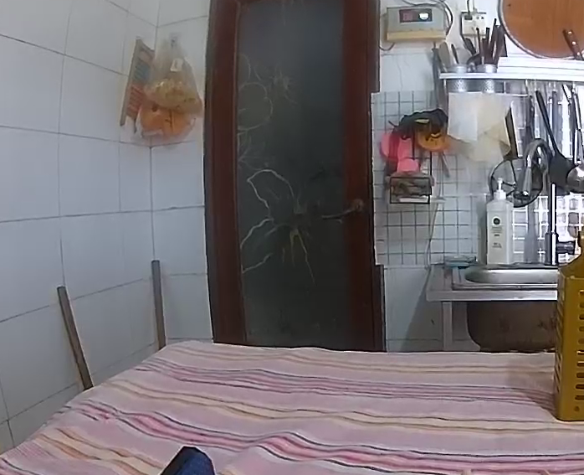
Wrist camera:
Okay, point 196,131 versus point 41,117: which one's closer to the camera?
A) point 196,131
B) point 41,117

B

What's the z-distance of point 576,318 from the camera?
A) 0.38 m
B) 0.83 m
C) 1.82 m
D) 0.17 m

A

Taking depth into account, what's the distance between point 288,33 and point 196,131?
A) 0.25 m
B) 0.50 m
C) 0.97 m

B

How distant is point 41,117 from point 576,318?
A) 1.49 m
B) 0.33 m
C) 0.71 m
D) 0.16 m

A

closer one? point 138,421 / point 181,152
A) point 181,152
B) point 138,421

B

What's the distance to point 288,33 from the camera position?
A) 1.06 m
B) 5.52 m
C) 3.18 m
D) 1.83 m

D

